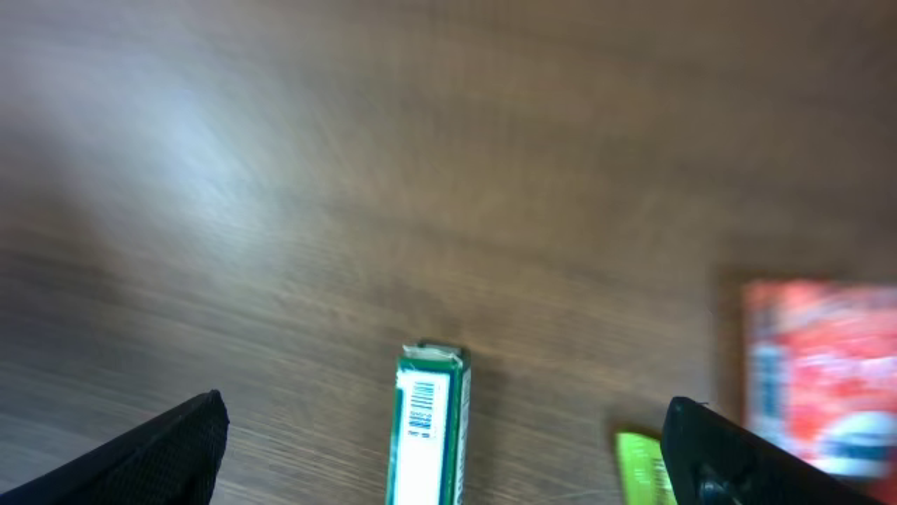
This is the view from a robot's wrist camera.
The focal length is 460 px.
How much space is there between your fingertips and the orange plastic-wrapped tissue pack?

Around 7.2 inches

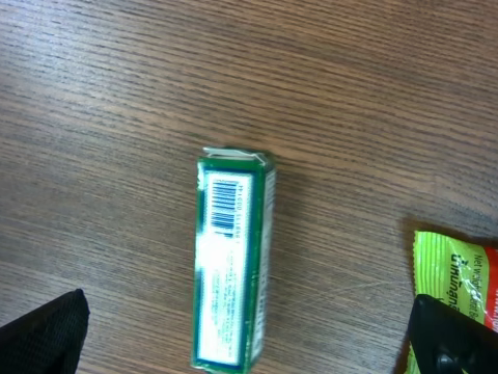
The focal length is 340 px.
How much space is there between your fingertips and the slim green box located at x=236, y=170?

Around 2.0 inches

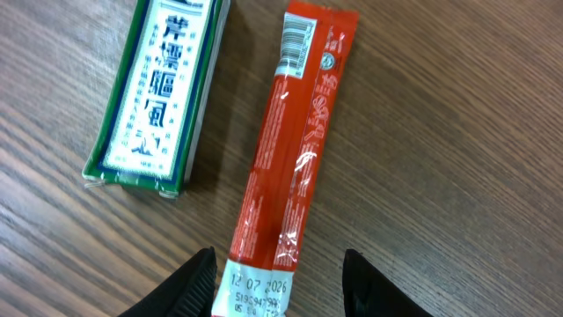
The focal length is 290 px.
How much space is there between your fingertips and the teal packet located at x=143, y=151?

Around 2.4 inches

